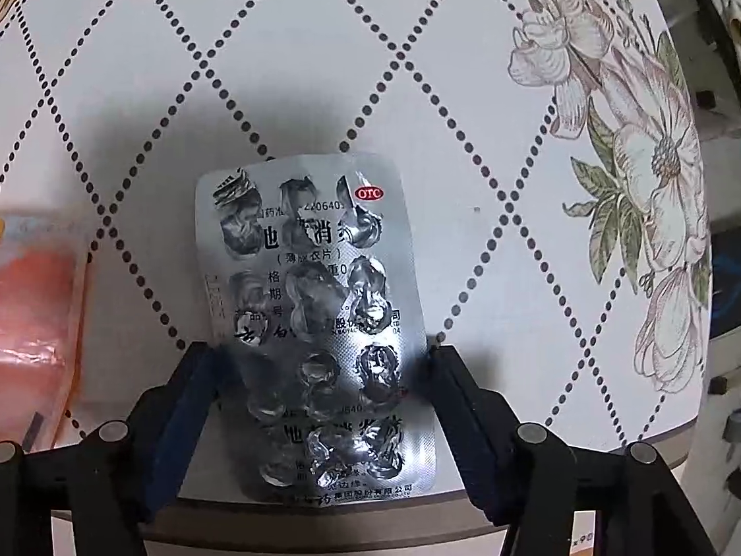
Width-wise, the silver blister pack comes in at 5.7cm.
